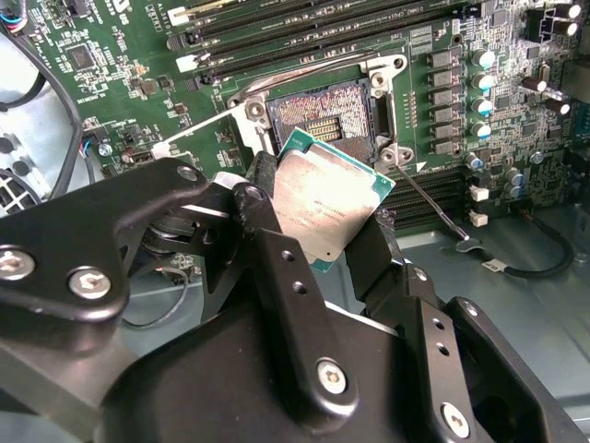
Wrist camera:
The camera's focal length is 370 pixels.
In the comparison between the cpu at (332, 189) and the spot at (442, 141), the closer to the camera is the cpu at (332, 189).
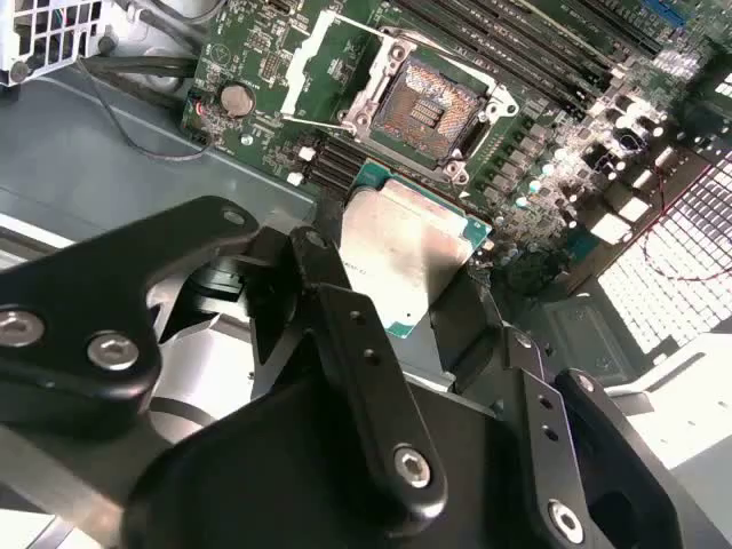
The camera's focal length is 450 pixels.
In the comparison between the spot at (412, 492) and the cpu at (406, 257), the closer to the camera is the spot at (412, 492).
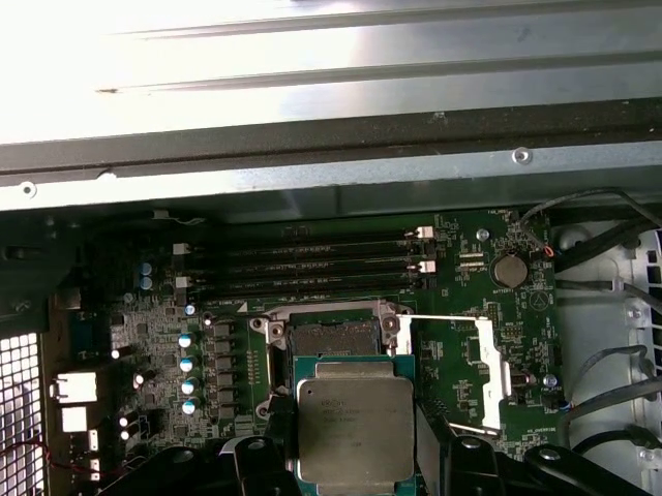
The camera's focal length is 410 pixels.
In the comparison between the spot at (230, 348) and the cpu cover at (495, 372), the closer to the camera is the cpu cover at (495, 372).
